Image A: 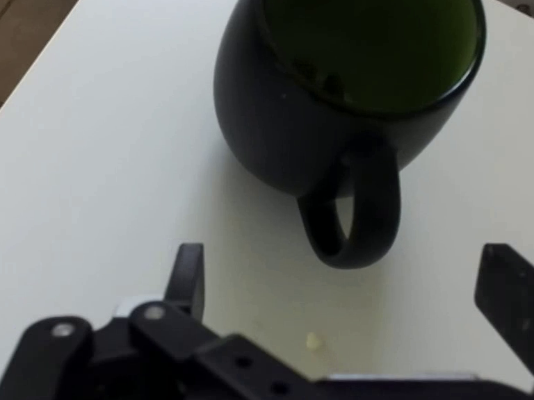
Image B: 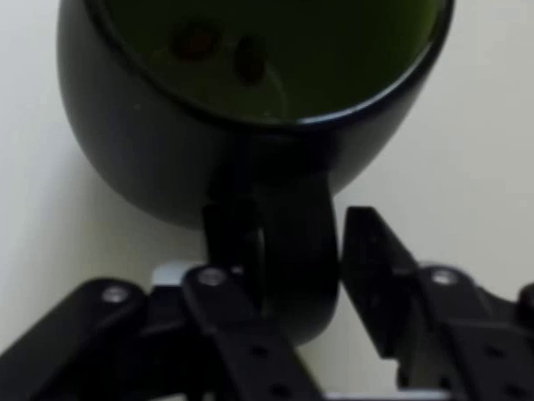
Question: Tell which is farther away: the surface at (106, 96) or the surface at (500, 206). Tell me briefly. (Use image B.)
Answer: The surface at (500, 206) lies farther out.

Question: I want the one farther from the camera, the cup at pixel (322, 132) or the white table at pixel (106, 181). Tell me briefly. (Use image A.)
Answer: The white table sits farther back.

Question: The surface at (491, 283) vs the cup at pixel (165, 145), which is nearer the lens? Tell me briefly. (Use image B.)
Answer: The closer one is the cup at pixel (165, 145).

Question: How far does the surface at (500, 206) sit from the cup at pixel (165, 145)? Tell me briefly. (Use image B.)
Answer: I get 0.170 m.

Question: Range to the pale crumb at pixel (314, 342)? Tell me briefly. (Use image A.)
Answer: 0.259 m or so.

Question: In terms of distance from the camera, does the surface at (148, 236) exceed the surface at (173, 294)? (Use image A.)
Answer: Yes.

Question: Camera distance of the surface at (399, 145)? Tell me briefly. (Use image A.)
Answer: 0.195 m.

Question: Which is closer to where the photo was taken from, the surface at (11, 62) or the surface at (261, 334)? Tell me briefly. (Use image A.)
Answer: The surface at (261, 334) sits closer.

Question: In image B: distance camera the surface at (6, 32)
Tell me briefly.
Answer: It's about 0.242 m away.

